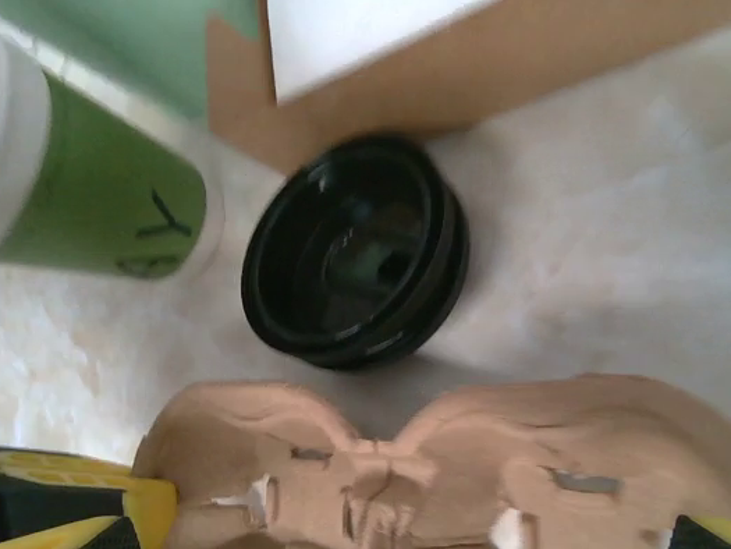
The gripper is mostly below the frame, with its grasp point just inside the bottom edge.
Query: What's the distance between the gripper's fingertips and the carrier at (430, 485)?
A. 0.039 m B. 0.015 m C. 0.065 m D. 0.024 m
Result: C
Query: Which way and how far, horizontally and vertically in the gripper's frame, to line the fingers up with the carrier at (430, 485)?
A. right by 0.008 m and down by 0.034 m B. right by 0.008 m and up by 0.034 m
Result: A
